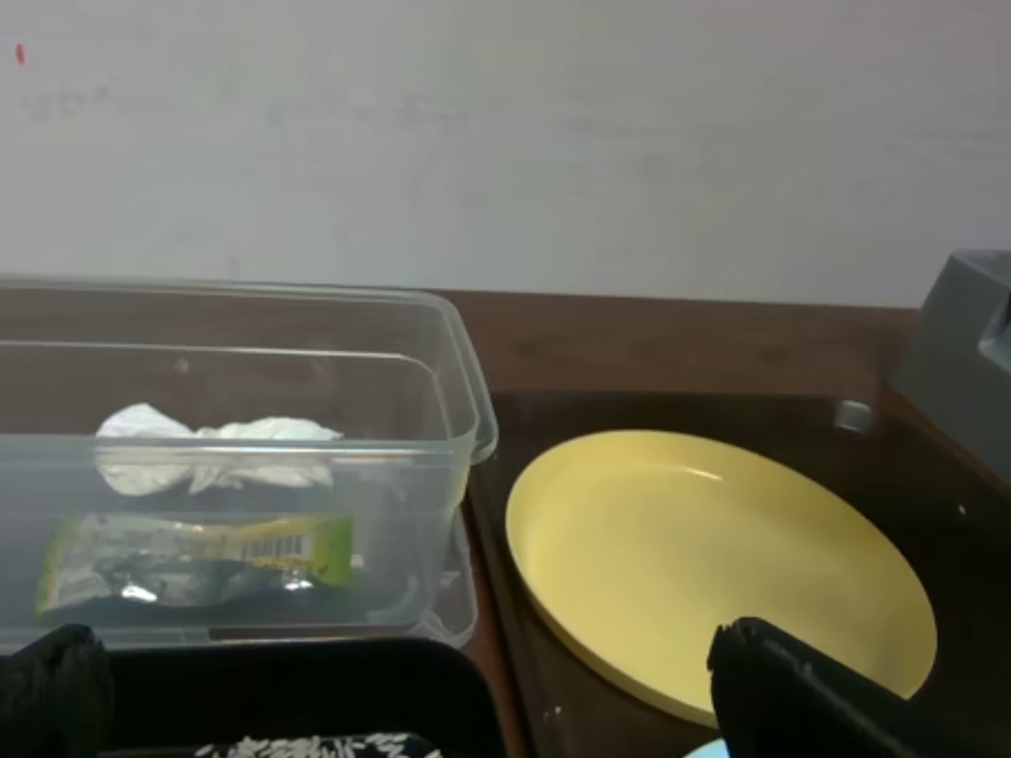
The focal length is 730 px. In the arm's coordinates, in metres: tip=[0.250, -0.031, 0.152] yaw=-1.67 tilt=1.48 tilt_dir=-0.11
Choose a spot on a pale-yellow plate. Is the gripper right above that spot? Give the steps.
Pale-yellow plate: at (676, 537)
Going straight down, the gripper lands: below the image
Offset right in the image ≈ 0.151 m
Offset up in the image ≈ 0.210 m
Image right, in the arm's axes = (cos(yaw), sin(yaw)) = (cos(-1.67), sin(-1.67)) = (-0.099, -0.995)
Image up, in the arm's axes = (-sin(yaw), cos(yaw)) = (0.995, -0.099)
Move = offset right · image right + offset up · image up = 0.151 · (-0.099, -0.995) + 0.210 · (0.995, -0.099) = (0.194, -0.171) m
Target = tip + move = (0.250, -0.031) + (0.194, -0.171) = (0.444, -0.202) m
Distance to move = √(0.194² + (-0.171)²) = 0.259 m
Lined up (within 0.02 m)? 0.259 ≥ 0.02, so no
